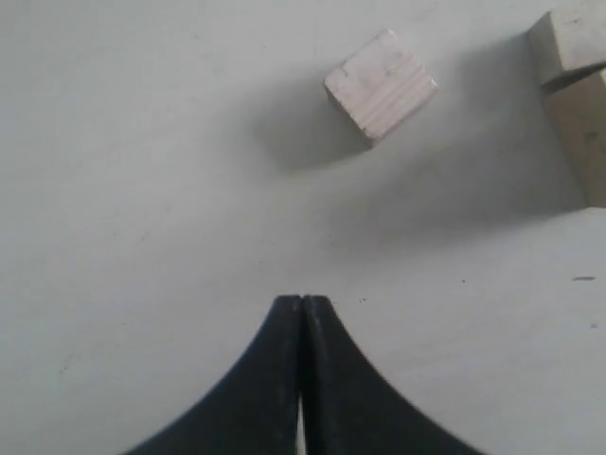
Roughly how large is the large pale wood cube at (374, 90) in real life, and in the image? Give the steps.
Physical size ≈ 5.0 cm
Opposite edges: (348, 113), (414, 58)
Apparent size = sqrt((414 - 348)^2 + (113 - 58)^2) = 86 px
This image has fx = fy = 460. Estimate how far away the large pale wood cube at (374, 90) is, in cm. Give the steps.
Distance from the camera = focal length * physical size / apparent size = 460 * 5.0 / 86 = 26.7 cm
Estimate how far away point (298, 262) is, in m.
0.34
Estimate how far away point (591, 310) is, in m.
0.31
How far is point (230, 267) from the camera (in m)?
0.34
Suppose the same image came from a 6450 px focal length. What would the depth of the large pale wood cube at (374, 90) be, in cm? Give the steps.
Distance from the camera = focal length * physical size / apparent size = 6450 * 5.0 / 86 = 375.0 cm
